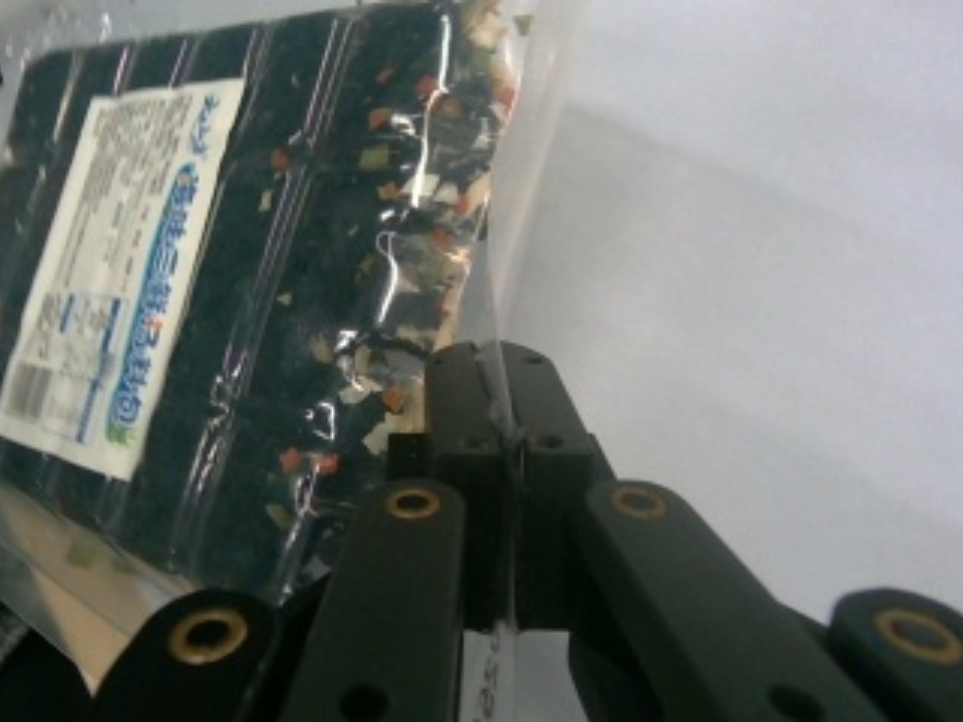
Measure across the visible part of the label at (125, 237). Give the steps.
Physical size ~ 9.7 cm
Endpoints: (61, 454), (170, 89)
Size in the image = sqrt((170 - 61)**2 + (454 - 89)**2) = 381 px
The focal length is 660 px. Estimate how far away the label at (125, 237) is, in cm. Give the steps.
Distance = focal length * physical size / size in the image = 660 * 9.7 / 381 = 16.8 cm
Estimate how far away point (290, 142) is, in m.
0.136
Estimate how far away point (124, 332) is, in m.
0.159
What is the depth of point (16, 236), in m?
0.191
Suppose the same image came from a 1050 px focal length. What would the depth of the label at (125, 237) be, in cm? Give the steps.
Distance = focal length * physical size / size in the image = 1050 * 9.7 / 381 = 26.7 cm
